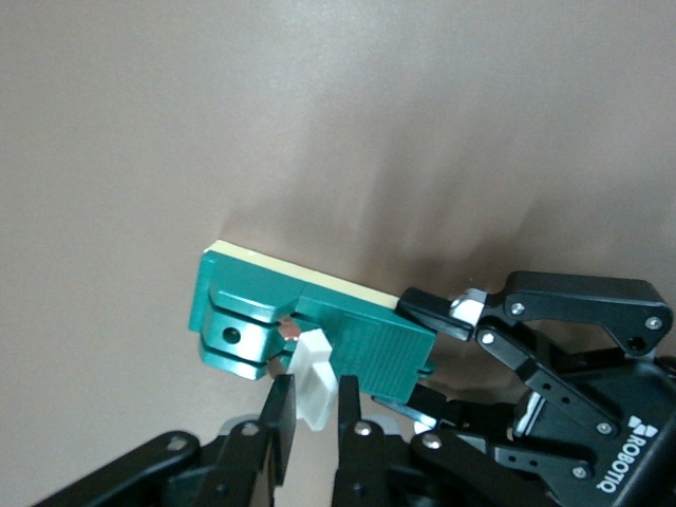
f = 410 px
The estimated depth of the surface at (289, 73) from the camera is 18 centimeters.
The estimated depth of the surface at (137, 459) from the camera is 10 centimeters.
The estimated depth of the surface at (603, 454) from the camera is 17 centimeters.
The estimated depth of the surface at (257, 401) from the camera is 24 centimeters.
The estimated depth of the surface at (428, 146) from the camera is 19 centimeters.
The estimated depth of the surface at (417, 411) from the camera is 20 centimeters.
